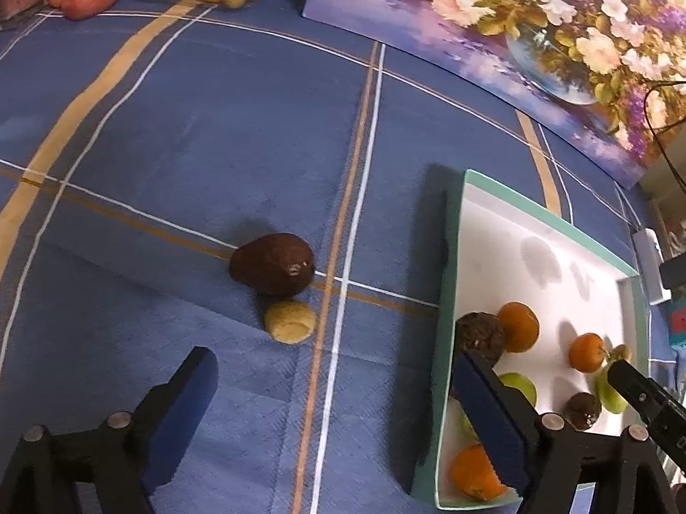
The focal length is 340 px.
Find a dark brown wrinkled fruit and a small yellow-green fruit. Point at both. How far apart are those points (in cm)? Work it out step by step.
Dark brown wrinkled fruit: at (276, 263), depth ≈ 16.6 cm
Small yellow-green fruit: at (288, 320), depth ≈ 16.5 cm
Difference in the image plane ≈ 2.9 cm
Depth difference = 16.6 - 16.5 = 0.1 cm
Straight-line distance = √(difference in the image plane² + depth difference²) = √(2.9² + 0.1²) = 2.9 cm
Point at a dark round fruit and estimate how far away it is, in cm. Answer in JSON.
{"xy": [583, 407], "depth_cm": 19.0}
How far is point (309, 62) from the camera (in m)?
0.272
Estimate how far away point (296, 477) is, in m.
0.151
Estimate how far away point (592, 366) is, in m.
0.208
